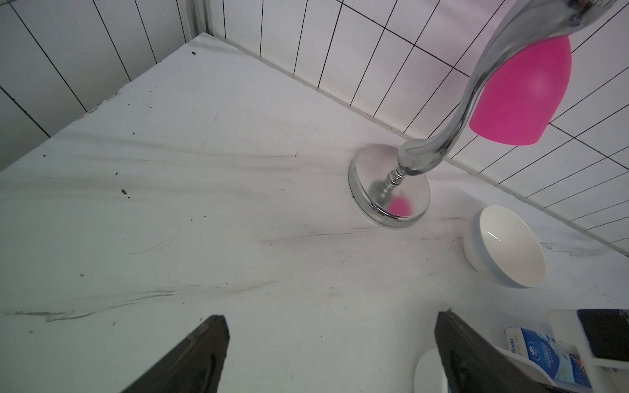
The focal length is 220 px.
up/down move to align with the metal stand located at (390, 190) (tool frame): 63 mm down
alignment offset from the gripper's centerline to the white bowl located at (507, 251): 311 mm right, then 156 mm down
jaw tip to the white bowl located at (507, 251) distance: 416 mm
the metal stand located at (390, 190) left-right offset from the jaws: 109 mm right
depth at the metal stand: 353 mm
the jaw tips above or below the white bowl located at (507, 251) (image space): below
